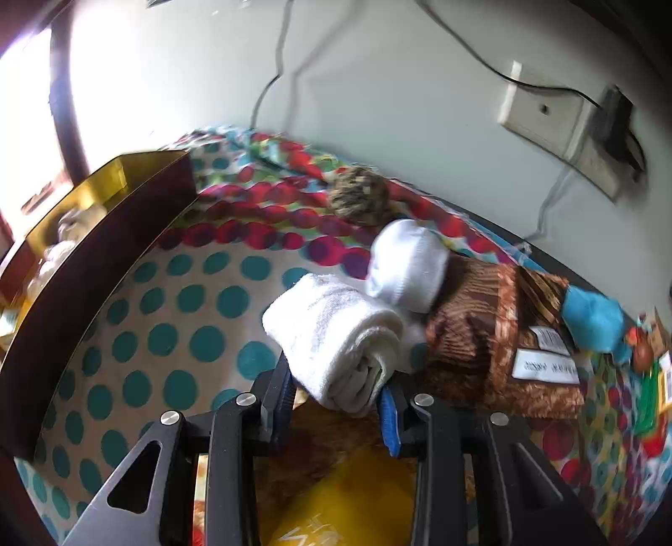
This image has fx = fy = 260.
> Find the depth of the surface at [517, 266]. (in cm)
Looks like 14.3 cm.
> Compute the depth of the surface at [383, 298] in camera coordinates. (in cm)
The depth is 15.8 cm.
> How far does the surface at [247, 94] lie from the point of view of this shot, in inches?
It's about 12.1 in away.
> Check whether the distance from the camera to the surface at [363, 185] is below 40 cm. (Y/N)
Y
